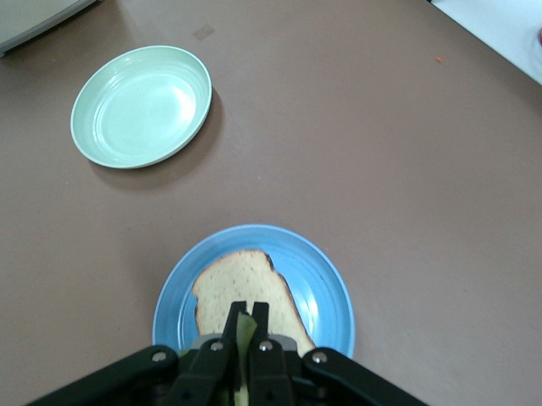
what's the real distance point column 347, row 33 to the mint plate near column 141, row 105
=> Around 0.309 metres.
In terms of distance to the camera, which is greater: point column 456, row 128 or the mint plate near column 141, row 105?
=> The mint plate near column 141, row 105.
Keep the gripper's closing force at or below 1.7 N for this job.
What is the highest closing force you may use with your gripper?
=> The highest closing force you may use is 1.7 N.
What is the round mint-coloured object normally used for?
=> It is normally used for serving or holding food.
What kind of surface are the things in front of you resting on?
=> A plain brownish-grey tabletop
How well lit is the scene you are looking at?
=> Fairly evenly lit, with soft shadows
